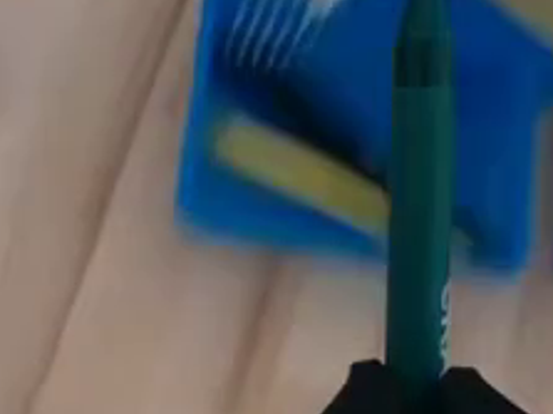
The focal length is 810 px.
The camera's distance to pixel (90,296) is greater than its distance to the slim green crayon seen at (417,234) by 9.8 in.
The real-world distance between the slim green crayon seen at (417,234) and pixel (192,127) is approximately 10.1 in.
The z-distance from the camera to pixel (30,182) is 13.7 in.
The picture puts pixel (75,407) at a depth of 13.0 in.
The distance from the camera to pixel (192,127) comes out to 13.5 in.
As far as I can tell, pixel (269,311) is 14.3 in from the camera.
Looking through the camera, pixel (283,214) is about 14.4 in away.
